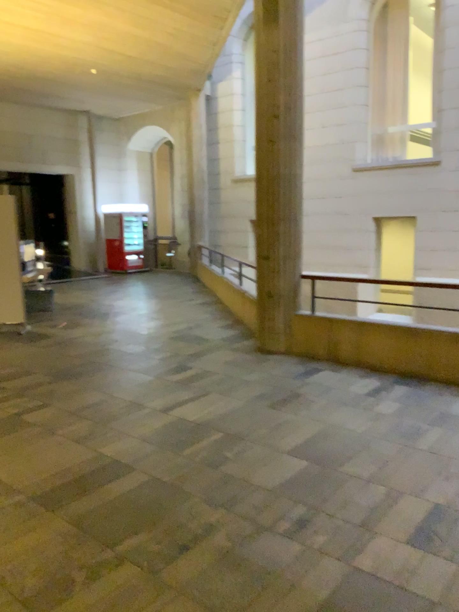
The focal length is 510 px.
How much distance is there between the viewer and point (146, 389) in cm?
467

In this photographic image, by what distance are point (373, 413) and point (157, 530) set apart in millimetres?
2109

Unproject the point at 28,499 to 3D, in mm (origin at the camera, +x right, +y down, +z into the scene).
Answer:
(-1120, 1123, 2867)

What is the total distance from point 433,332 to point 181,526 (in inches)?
128

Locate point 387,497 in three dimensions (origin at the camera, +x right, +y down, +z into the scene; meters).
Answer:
(0.88, 1.10, 2.84)

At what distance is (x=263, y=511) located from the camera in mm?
2727

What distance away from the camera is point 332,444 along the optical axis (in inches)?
138

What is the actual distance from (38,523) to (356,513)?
65.0 inches

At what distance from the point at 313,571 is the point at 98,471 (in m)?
1.52

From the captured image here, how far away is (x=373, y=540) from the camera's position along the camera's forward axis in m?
2.46

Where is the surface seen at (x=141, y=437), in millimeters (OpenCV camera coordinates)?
(-628, 993, 3676)

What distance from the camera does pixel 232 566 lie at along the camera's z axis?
2305 mm

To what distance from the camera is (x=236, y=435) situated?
370 cm

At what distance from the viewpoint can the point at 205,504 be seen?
2809mm

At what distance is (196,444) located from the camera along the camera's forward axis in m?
3.56

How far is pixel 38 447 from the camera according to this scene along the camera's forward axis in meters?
3.54
